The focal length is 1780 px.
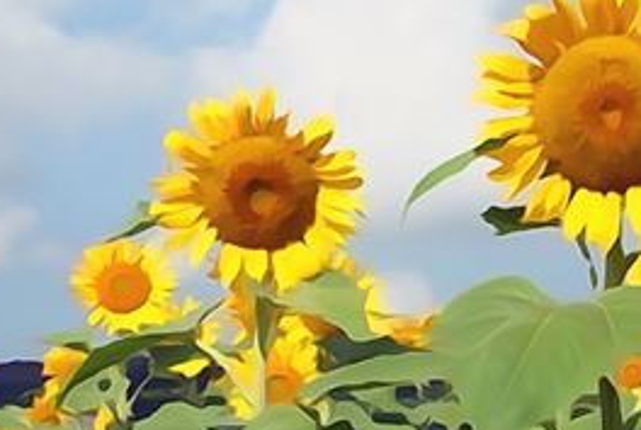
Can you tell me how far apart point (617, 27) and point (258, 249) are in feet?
2.64

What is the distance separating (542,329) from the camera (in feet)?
6.73

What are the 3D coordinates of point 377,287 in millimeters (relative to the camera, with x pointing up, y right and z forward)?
(-218, 170, 5348)

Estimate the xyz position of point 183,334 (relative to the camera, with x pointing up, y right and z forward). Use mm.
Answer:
(-184, -212, 2746)

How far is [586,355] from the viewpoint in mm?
1985

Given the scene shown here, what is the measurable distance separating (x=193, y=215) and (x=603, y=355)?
1.18 metres

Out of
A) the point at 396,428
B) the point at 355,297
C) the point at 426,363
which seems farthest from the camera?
the point at 396,428

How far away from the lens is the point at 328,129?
310cm

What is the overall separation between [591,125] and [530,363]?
0.53 m

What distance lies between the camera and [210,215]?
9.90ft

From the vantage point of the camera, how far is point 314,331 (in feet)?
13.0

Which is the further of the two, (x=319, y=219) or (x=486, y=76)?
(x=319, y=219)

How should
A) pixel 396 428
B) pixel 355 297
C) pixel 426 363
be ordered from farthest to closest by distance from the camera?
pixel 396 428, pixel 355 297, pixel 426 363

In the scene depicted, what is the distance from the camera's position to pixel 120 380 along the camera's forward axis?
5.58 meters

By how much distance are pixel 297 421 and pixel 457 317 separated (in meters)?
0.36

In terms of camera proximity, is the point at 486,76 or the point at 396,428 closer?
the point at 486,76

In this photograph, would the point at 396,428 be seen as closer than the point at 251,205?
No

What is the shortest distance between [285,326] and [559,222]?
1.96 metres

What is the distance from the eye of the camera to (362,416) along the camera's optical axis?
13.9 feet

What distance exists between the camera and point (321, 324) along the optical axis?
395 cm

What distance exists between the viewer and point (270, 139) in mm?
3098

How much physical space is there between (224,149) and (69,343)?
145cm

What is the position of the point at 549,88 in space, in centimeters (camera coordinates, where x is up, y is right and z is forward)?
(17, 31, 242)
